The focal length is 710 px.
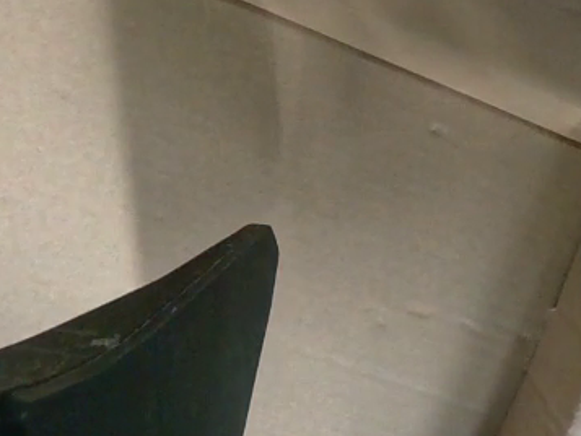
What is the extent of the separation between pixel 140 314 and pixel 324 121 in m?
0.084

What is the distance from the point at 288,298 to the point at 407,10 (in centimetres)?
8.7

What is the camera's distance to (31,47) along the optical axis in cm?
17.4

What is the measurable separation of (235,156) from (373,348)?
0.062 metres

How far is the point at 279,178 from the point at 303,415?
6.6 cm

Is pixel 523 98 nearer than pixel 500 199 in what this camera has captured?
Yes

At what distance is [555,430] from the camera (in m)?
0.172

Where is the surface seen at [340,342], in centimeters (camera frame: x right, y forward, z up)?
(1.4, 19.0, -3.3)

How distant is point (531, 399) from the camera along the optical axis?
0.600 ft

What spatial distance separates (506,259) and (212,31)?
9.3 centimetres

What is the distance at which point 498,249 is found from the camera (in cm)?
17.8

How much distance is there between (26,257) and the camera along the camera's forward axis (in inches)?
7.48

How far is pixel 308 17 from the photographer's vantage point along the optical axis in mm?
156

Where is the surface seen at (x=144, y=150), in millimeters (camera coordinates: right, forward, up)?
(-34, 179, 17)

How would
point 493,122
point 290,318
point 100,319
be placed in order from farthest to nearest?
point 290,318, point 493,122, point 100,319

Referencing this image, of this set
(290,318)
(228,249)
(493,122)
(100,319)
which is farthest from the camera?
(290,318)

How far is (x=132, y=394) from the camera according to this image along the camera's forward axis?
0.291 feet

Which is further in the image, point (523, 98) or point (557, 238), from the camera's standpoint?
point (557, 238)

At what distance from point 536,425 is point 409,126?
8.5 cm

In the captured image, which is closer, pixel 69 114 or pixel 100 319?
pixel 100 319

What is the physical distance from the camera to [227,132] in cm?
17.5

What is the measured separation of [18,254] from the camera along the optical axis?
0.190 meters

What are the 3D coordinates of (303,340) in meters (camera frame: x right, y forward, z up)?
(0.004, 0.190, -0.032)
